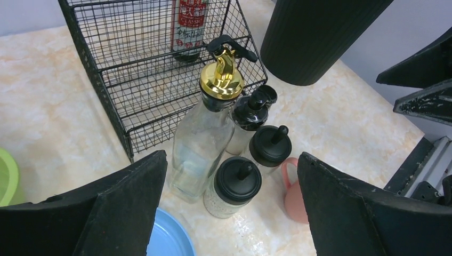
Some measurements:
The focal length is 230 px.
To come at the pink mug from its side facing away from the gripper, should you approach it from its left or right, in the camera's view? right
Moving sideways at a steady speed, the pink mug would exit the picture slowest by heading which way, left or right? left
